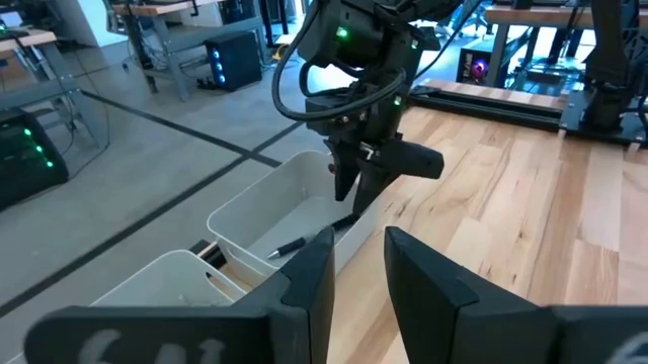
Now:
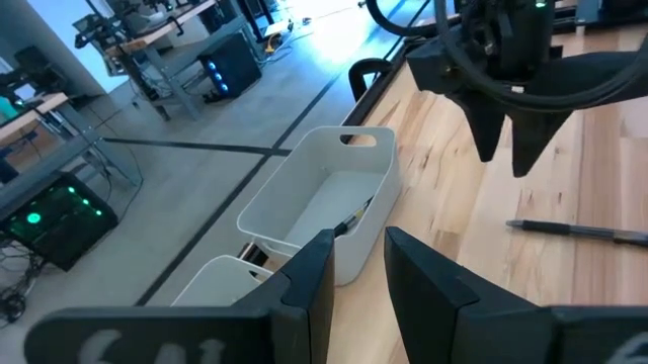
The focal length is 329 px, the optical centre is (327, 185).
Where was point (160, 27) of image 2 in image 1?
[176, 2]
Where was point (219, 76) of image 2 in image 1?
[219, 66]
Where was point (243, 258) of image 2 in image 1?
[201, 256]
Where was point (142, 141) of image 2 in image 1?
[121, 104]
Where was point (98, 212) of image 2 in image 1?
[49, 163]
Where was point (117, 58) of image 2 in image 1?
[122, 16]
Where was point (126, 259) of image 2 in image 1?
[64, 220]
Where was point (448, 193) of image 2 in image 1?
hidden
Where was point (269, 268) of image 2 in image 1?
[224, 273]
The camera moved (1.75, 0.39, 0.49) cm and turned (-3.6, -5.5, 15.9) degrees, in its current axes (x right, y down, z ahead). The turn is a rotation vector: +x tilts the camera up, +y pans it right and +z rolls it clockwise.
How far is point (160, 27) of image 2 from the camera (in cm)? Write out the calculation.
Same point in image 1: (176, 2)
Lens distortion: small
Without the rotation = (176, 2) rotated by (3.6, 5.5, -15.9) degrees = (162, 28)
Parallax in x = 162 - 160 = 2 px, too small to triangulate
Depth by eye ≈ 292.0 cm
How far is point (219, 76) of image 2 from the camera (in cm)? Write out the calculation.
Same point in image 1: (219, 66)
Lens distortion: small
Without the rotation = (219, 66) rotated by (3.6, 5.5, -15.9) degrees = (220, 76)
Parallax in x = 220 - 219 = 1 px, too small to triangulate
Depth by eye ≈ 329.4 cm
